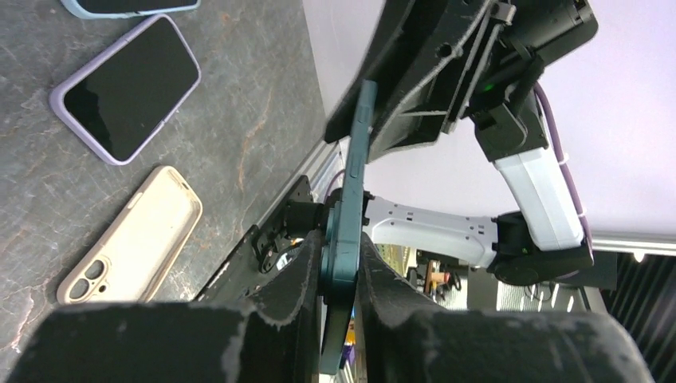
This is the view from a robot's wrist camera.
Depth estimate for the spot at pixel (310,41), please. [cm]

approximately 70.1 centimetres

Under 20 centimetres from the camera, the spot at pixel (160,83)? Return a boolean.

false

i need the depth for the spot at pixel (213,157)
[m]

approximately 0.425 metres

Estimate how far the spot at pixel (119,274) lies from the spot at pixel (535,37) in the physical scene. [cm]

approximately 40.1 centimetres

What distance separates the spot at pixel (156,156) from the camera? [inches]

approximately 13.6 inches

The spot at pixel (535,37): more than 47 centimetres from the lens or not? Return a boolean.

false

